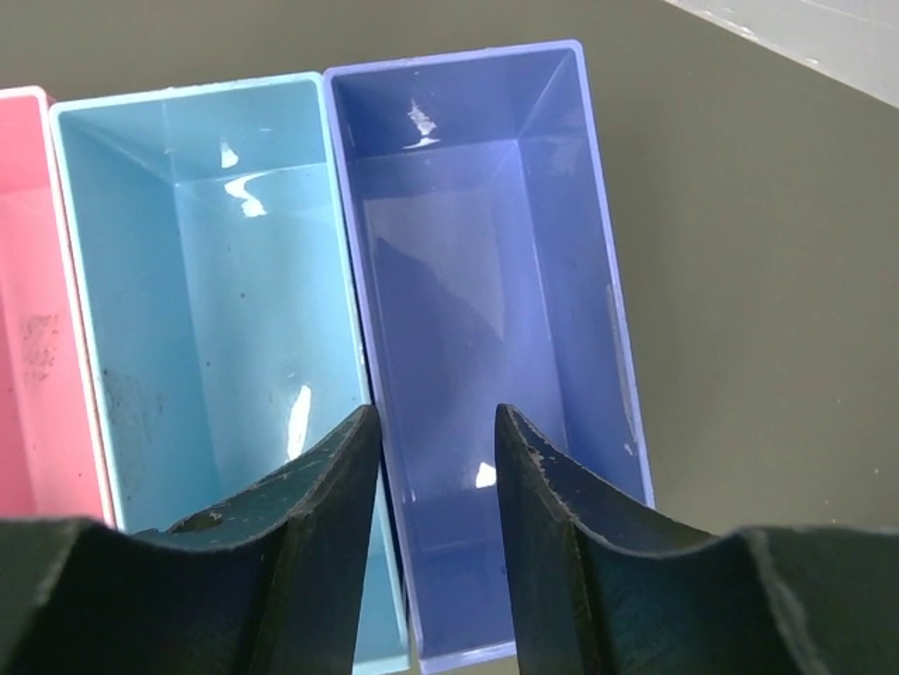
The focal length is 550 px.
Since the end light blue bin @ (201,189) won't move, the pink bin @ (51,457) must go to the right in the image to meet it.
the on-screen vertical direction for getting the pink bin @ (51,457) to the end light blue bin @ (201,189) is up
